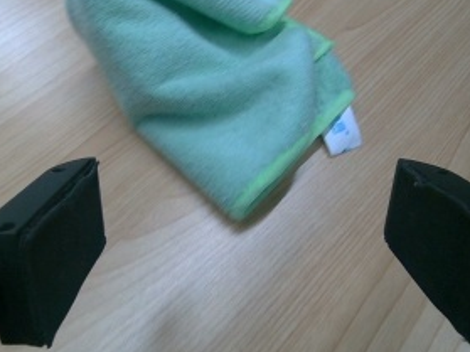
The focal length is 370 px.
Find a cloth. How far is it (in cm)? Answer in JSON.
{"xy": [219, 83], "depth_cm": 18.5}
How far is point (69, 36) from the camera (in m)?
0.24
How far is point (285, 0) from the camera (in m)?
0.20
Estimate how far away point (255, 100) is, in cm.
18.6
